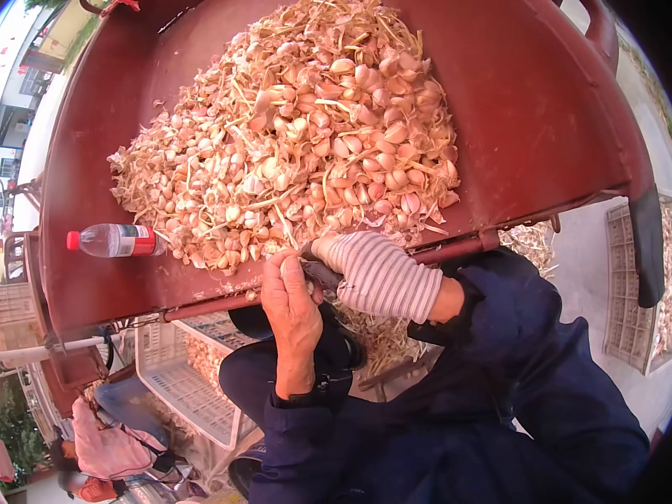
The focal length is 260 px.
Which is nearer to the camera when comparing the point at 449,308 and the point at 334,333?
the point at 449,308

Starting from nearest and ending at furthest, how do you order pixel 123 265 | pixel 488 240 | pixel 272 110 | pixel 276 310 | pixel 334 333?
pixel 276 310
pixel 488 240
pixel 272 110
pixel 123 265
pixel 334 333

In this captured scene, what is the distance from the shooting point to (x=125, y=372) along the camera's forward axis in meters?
0.810

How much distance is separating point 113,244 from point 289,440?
434 millimetres

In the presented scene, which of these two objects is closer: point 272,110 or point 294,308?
point 294,308

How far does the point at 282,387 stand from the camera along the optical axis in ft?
0.834

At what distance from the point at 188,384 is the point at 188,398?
10.6 cm

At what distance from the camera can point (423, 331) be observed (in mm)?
265

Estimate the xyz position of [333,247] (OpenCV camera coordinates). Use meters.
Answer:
(-0.002, -0.004, 0.239)

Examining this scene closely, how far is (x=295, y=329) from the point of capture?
24.7 centimetres

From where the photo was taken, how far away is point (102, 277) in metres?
0.328

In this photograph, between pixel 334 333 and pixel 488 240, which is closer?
pixel 488 240

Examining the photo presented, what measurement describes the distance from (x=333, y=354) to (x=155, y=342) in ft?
2.391

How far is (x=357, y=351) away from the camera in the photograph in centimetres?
70.1

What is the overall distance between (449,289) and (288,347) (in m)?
0.168

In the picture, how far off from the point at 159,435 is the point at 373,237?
4.425 feet

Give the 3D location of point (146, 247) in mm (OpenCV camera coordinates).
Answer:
(-366, -12, 405)

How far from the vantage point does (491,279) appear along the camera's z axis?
0.736 ft

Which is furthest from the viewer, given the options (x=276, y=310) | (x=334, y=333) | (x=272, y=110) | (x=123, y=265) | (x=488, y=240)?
(x=334, y=333)

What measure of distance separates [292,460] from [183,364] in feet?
3.055

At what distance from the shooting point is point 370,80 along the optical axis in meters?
0.266

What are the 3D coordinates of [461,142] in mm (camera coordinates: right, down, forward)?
(168, -144, 290)

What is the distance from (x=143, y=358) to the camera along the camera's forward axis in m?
0.732
